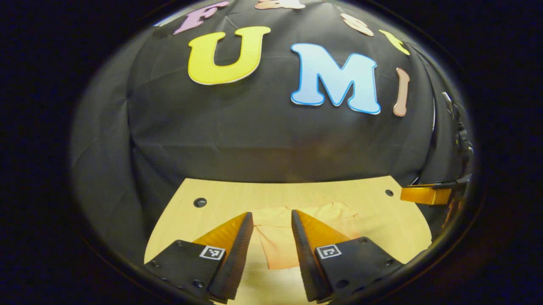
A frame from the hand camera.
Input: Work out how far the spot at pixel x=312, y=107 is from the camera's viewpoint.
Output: approx. 468 mm
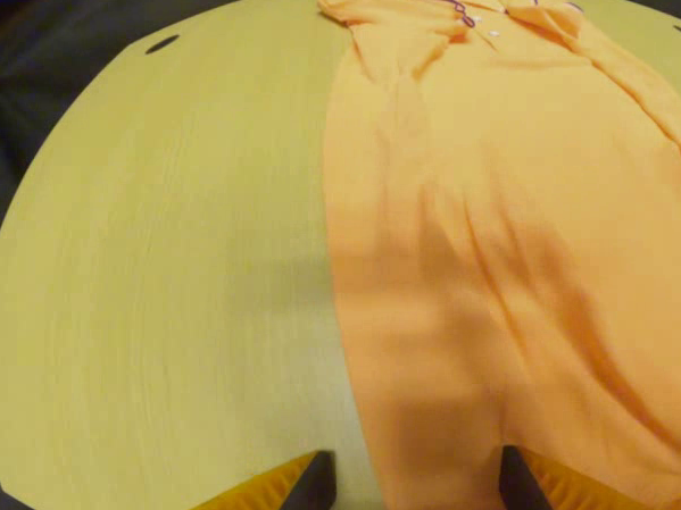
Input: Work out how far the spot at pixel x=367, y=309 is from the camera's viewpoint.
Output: approx. 157 mm
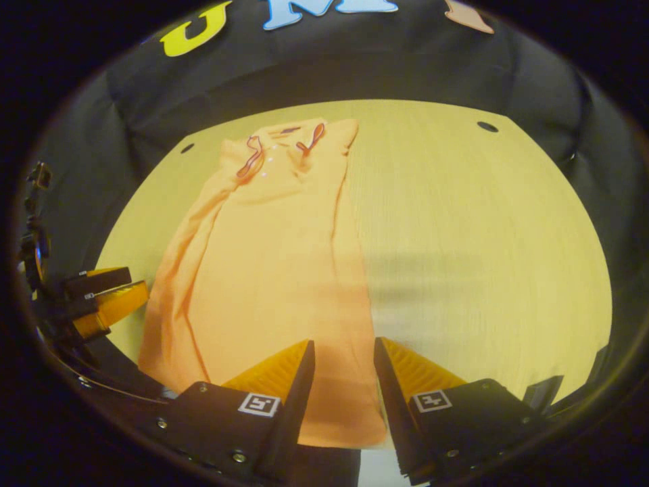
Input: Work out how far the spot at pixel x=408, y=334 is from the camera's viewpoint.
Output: approx. 156 mm
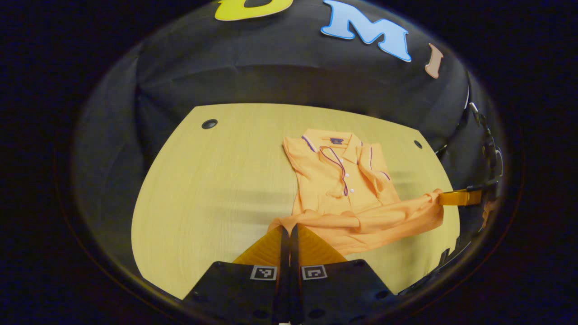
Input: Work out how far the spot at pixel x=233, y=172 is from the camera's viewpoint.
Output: approx. 322 mm
